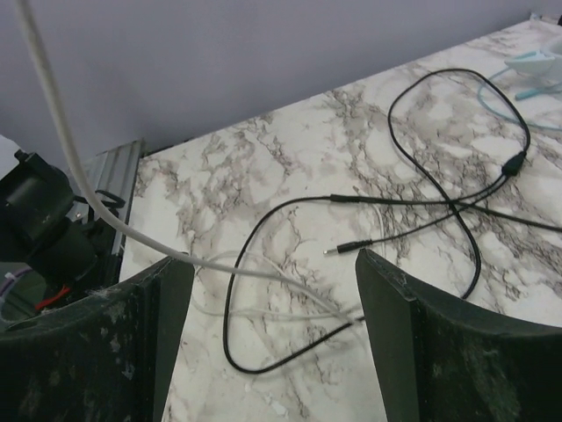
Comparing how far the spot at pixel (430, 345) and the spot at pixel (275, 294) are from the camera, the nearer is the spot at pixel (430, 345).
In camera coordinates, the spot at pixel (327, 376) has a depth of 26.0 centimeters.
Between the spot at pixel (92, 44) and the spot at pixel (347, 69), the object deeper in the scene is the spot at pixel (347, 69).
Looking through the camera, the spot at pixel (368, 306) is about 12.6 centimeters away.
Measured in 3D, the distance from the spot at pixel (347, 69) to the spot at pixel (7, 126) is 58.8 centimeters.
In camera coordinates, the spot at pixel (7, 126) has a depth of 56.8 centimeters.
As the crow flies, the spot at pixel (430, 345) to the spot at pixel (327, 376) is 21.0 centimeters.
